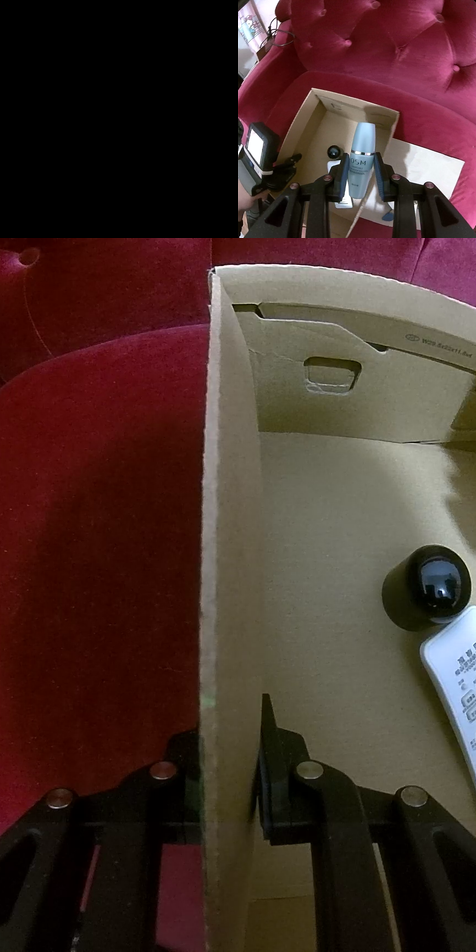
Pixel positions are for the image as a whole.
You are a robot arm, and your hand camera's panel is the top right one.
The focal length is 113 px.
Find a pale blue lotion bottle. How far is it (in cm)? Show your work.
Location: (362, 157)
Opposite edges: (349, 158), (373, 162)
Apparent size = sqrt((373 - 349)^2 + (162 - 158)^2) = 24 px
Physical size: about 2.4 cm
Depth = focal length * physical size / apparent size = 113 * 2.4 / 24 = 11.3 cm
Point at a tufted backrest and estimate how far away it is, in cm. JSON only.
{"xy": [400, 40], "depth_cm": 22.0}
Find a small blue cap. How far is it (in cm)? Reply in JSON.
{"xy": [388, 217], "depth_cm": 21.6}
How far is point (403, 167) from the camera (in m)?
0.264
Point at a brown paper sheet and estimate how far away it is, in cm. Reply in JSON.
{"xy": [427, 163], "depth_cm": 25.2}
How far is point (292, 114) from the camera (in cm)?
36.3
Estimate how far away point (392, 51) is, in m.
0.256
